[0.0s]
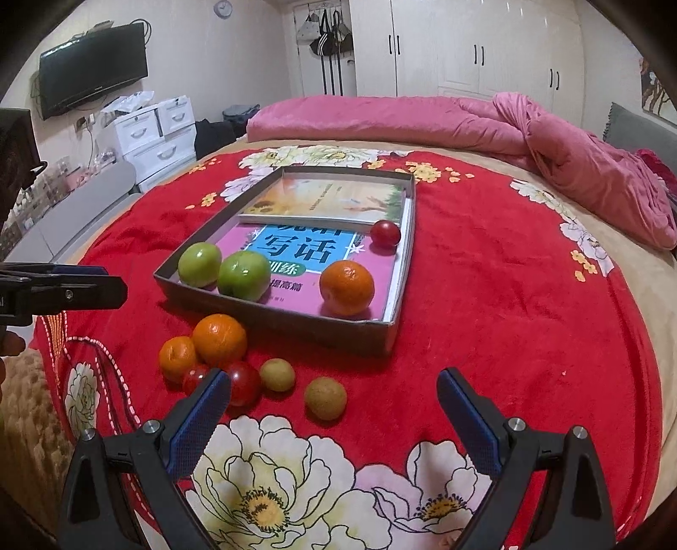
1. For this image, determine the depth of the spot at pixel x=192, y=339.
~17 cm.
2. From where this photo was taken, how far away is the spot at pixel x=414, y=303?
~21 cm.
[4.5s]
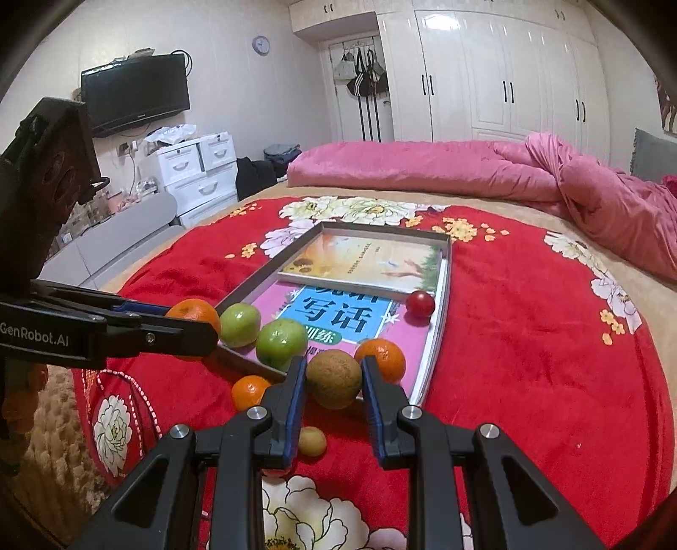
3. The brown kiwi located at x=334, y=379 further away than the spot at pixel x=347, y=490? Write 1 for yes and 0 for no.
0
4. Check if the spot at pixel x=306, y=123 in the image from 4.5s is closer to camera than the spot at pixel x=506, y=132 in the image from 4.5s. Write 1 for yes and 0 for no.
0
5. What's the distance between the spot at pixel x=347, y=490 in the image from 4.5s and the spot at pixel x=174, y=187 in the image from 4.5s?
~154 cm.
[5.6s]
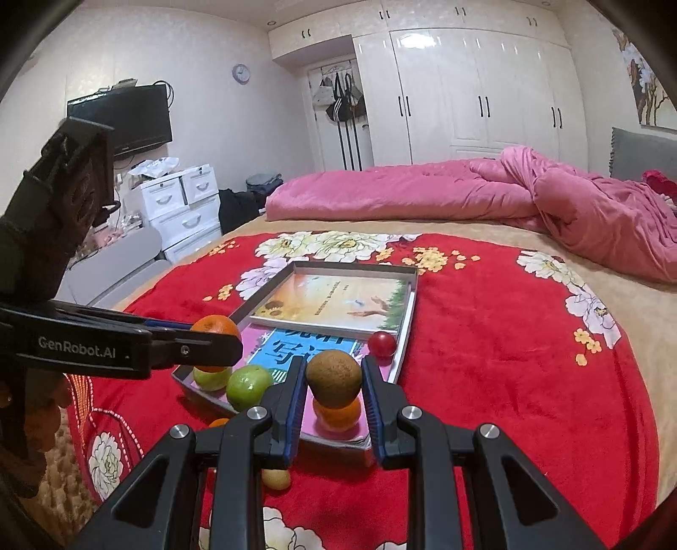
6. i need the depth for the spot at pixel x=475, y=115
~176 cm.
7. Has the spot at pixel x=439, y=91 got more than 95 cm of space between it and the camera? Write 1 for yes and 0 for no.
1
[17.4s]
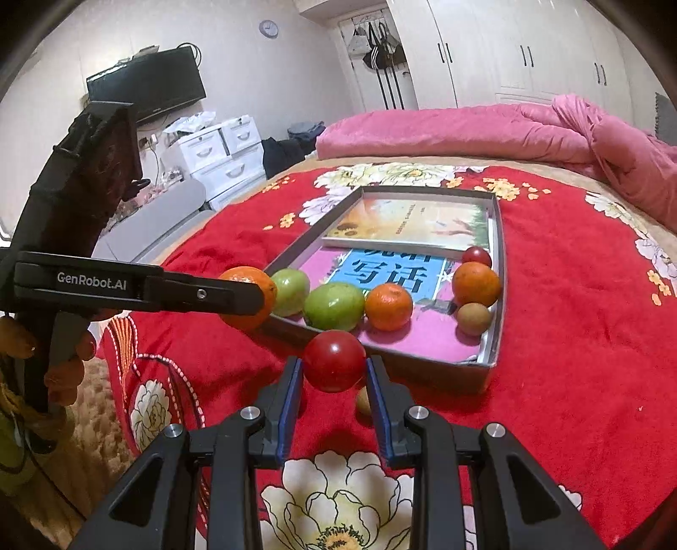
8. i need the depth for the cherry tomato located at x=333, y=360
~11 cm.
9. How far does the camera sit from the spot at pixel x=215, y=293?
~12 cm.
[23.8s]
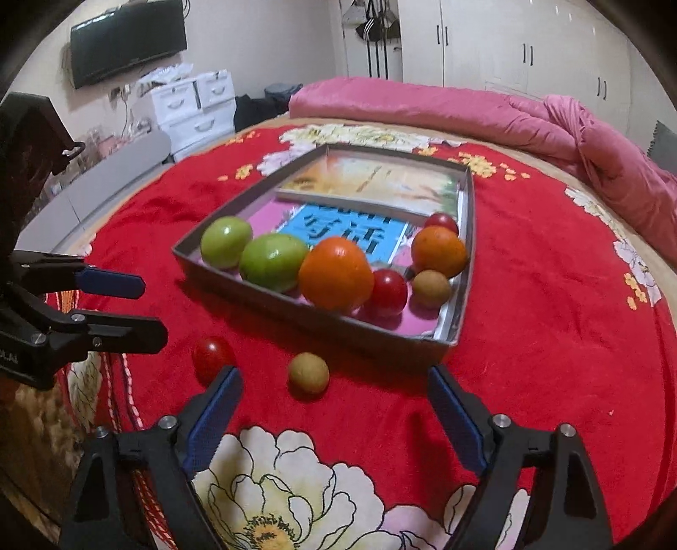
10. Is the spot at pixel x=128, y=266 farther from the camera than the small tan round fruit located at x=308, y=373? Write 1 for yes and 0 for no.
1
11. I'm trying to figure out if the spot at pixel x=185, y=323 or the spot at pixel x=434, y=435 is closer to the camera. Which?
The spot at pixel x=434, y=435.
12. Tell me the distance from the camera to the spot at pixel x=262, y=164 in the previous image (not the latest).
~150 cm.
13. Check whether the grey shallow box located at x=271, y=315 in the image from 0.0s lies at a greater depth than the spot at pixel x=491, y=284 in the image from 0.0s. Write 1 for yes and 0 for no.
0
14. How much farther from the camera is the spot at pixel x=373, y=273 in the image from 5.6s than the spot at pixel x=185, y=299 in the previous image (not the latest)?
31 cm.
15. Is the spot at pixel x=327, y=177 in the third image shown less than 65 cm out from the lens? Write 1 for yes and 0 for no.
0
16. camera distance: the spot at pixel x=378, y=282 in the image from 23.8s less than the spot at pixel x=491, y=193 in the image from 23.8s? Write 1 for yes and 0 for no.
1
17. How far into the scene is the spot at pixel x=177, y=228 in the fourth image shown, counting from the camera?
~113 cm.
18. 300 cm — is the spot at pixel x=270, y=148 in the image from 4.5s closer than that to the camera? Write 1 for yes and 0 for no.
1
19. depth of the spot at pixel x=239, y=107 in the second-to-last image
~155 cm.
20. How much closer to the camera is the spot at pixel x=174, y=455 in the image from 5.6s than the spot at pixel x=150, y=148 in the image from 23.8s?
81 cm.
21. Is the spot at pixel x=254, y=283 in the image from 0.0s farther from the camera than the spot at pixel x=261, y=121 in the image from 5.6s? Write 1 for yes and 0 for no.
0
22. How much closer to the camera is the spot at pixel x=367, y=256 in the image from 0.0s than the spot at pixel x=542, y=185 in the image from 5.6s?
17 cm.
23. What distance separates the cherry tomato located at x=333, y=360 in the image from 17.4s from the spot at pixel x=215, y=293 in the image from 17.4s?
~7 cm.
